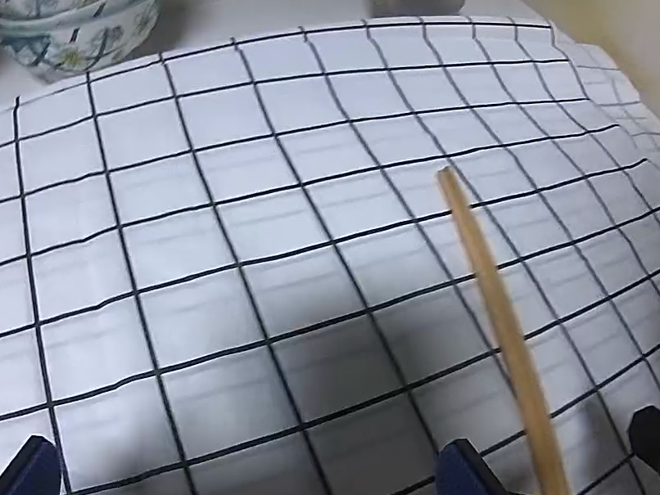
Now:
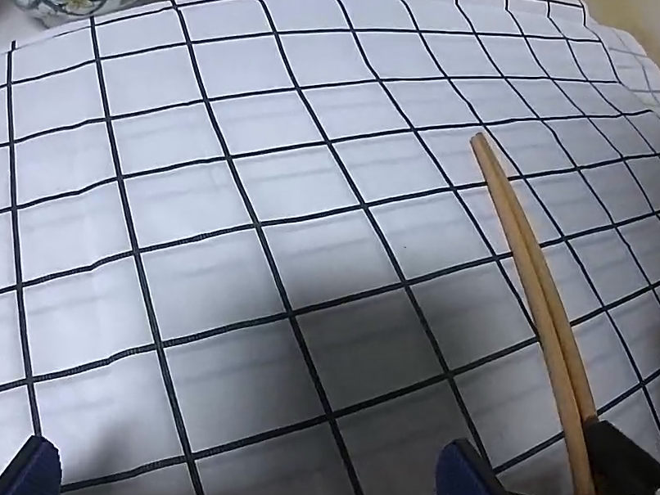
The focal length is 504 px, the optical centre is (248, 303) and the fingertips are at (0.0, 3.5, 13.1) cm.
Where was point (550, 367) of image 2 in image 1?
[509, 375]
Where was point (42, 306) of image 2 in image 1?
[57, 341]
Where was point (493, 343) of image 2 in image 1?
[451, 357]
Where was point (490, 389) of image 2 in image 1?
[447, 398]
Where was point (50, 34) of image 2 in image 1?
[50, 90]
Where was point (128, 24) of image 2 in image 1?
[120, 79]
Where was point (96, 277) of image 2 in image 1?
[102, 315]
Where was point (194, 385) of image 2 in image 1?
[187, 404]
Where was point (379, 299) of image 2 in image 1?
[346, 325]
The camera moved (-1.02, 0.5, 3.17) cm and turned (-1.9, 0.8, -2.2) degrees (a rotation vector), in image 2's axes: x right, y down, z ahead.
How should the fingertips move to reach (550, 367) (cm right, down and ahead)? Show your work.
Match in image 1: (509, 375)
Lens distortion: too large to triangulate
Estimated depth ≈ 17.0 cm
Right of the camera ≈ 11.8 cm
Down from the camera ≈ 2.5 cm
Offset = (right, down, depth) - fingertips = (11.8, 2.5, 17.0) - (0.0, 3.5, 13.1) = (11.8, -1.0, 3.9) cm
Between the fingers? no
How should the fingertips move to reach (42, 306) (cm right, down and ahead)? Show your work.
Match in image 1: (57, 341)
Lens distortion: too large to triangulate
Estimated depth ≈ 17.3 cm
Right of the camera ≈ -7.5 cm
Down from the camera ≈ 0.1 cm
Offset = (right, down, depth) - fingertips = (-7.5, 0.1, 17.3) - (0.0, 3.5, 13.1) = (-7.5, -3.4, 4.2) cm
Between the fingers? no
